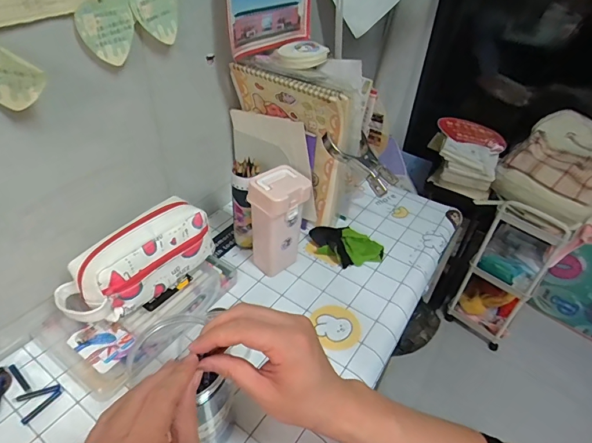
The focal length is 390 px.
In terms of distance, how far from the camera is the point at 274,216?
0.563 m

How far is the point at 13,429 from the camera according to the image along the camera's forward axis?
1.497ft

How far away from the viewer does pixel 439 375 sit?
150.1cm

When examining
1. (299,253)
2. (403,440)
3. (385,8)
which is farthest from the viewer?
(385,8)

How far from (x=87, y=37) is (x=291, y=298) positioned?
0.450 m

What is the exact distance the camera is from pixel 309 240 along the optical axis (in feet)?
2.424

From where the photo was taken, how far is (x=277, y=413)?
1.088ft

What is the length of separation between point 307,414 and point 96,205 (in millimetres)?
404

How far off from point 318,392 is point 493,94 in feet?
6.053

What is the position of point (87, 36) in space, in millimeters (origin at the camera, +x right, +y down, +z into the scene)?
(-232, -206, 433)

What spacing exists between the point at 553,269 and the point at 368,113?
1226 mm

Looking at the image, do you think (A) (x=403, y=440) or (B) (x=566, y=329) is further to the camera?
(B) (x=566, y=329)

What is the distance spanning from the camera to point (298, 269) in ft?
2.246

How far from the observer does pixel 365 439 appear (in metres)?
0.336

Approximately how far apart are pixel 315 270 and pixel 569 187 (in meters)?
0.898

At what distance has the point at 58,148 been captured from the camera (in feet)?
1.549

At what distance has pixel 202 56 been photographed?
599 mm

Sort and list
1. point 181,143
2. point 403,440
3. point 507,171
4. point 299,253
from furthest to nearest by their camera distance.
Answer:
point 507,171 > point 299,253 > point 181,143 > point 403,440

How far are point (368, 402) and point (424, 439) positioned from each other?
6.1 cm

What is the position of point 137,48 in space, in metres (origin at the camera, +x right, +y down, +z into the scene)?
(-0.204, -0.222, 0.498)

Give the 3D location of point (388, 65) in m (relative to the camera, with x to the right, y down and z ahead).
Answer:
(0.342, -0.577, 1.433)

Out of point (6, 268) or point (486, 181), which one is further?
point (486, 181)
